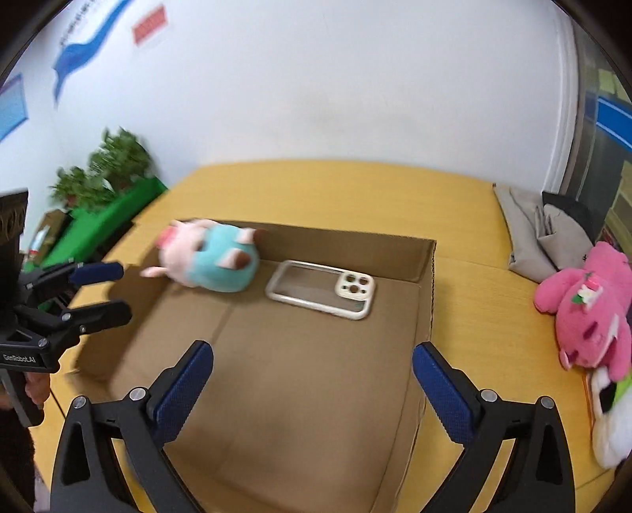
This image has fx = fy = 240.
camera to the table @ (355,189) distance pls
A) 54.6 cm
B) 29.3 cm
A
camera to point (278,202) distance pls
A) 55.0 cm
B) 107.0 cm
A
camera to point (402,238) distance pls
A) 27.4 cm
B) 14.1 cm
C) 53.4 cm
A
